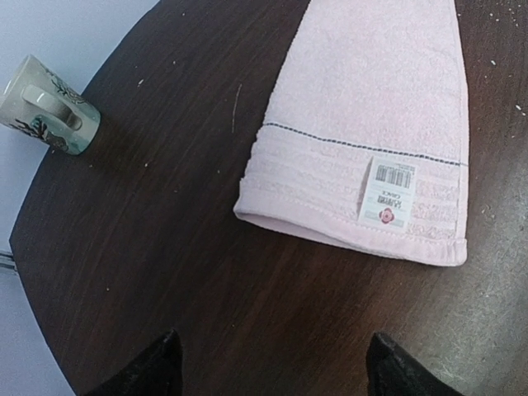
If the wrist camera were aimed at the white label at pixel 391,183, which way should it pan to aim at the mug at pixel 39,106, right or left?
left
If the column index for the mug at pixel 39,106 were accidentally copied from the white label at pixel 391,183, would it be too small or too large, with columns numbered left to right?
too large
